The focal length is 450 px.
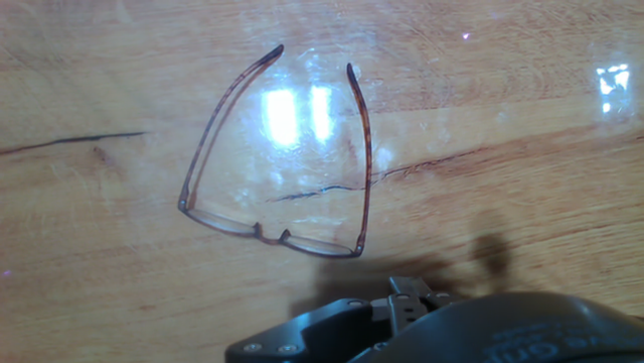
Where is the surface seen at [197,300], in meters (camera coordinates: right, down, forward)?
(-0.097, 0.087, 0.338)

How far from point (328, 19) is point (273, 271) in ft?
0.629

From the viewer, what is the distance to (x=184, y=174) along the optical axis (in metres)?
0.337

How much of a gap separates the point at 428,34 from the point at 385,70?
0.041 m

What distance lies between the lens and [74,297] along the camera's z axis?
336 millimetres

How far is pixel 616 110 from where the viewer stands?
13.52 inches

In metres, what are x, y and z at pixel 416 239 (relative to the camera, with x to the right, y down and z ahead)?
(0.066, 0.042, 0.341)

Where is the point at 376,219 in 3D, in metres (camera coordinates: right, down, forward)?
(0.036, 0.027, 0.341)

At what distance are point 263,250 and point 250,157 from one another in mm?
70

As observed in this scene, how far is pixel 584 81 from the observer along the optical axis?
0.343m

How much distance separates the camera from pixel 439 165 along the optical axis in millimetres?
341

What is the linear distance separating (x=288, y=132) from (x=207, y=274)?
12.1 cm

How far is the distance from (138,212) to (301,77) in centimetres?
15.6

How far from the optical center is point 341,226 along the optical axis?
34.0cm

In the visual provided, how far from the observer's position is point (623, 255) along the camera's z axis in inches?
13.55

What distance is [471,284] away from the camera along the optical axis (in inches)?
13.47

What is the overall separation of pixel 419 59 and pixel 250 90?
0.420 ft

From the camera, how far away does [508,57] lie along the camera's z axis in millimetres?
342
